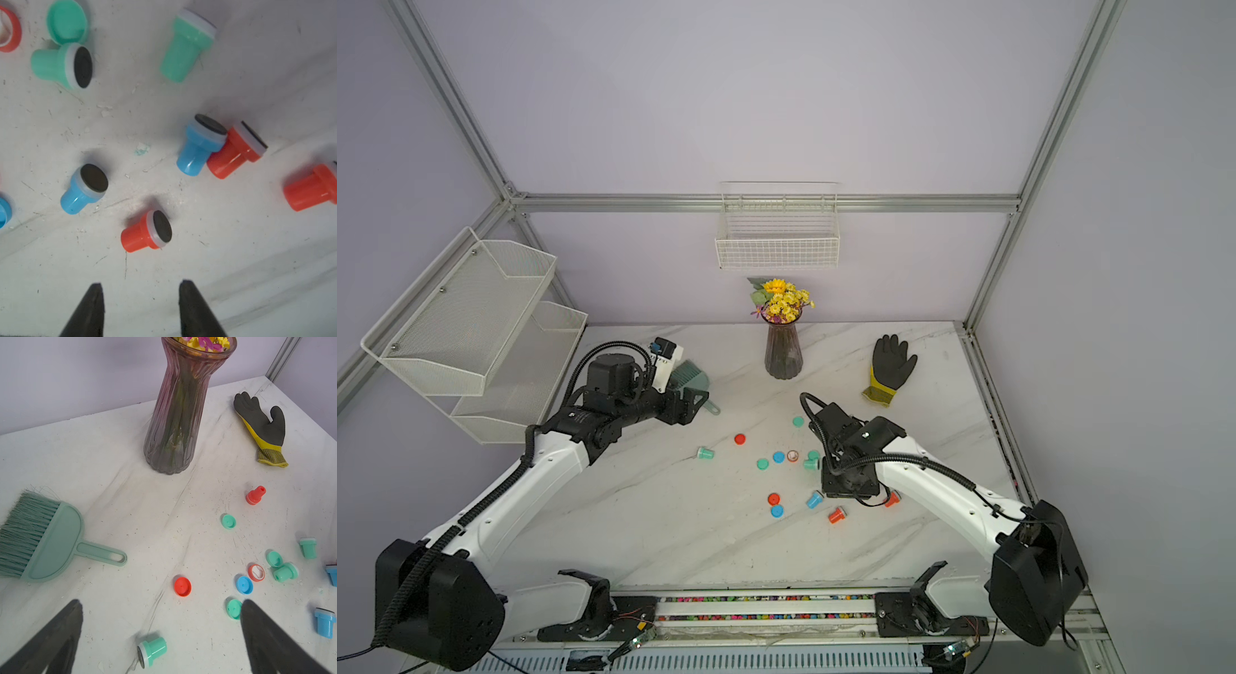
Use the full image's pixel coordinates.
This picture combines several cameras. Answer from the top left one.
Prompt: Measured only along the gripper's pointing direction, how far away from the fingertips is the blue stamp near (83,189)? No need to be exact.
Response: 3in.

Prompt: Would lining up on the blue stamp near (83,189) mean heading right?
Response: No.

Prompt: distance gripper fingertips→the red stamp near (145,232)? No need to be exact.
Response: 3in.

